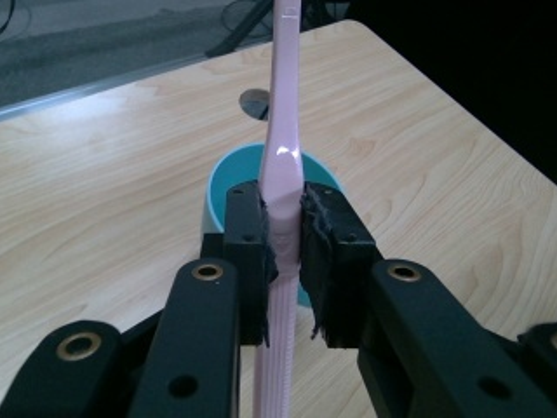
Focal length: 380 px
The pink toothbrush near (281, 164) appears at a camera distance of 100 millimetres.
The image puts pixel (498, 220) at a depth of 421 millimetres.
Seen from the camera, pixel (6, 342) lies at a depth of 224 millimetres.
The segment joining the pink toothbrush near (281, 164) and pixel (498, 220) has a length of 396 millimetres.
